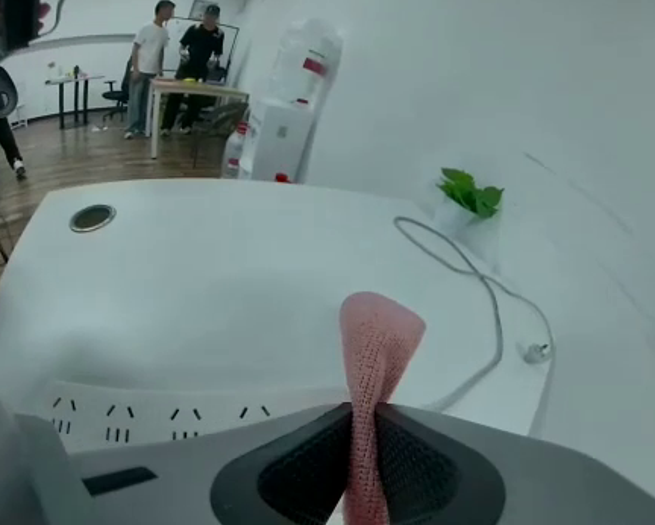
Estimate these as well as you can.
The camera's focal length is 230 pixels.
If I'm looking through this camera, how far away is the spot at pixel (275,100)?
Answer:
I'd estimate 44.2 inches.
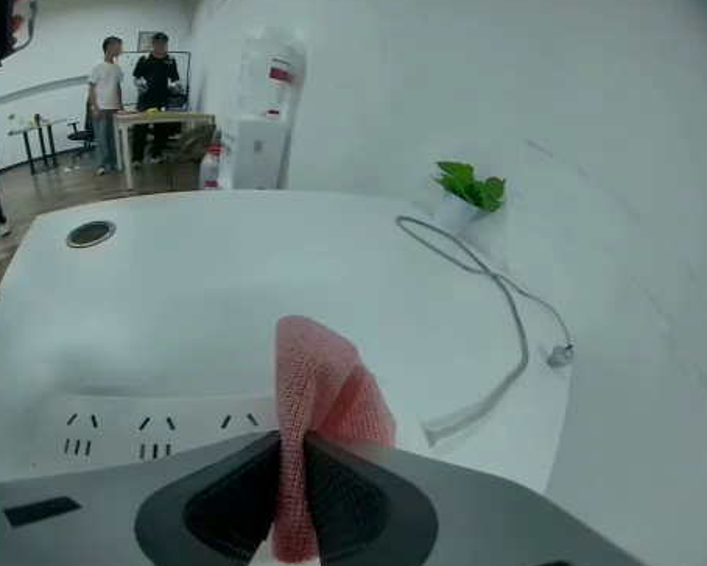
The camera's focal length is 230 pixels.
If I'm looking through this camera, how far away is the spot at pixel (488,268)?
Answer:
I'd estimate 22.0 inches.
